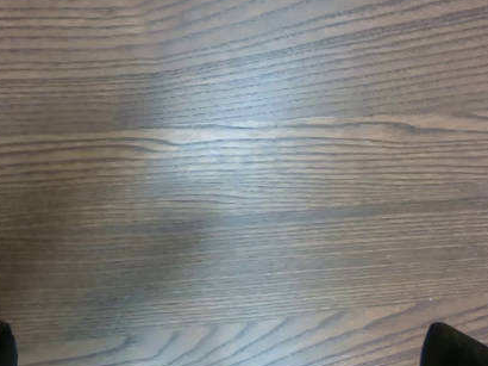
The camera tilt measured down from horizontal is 77 degrees.
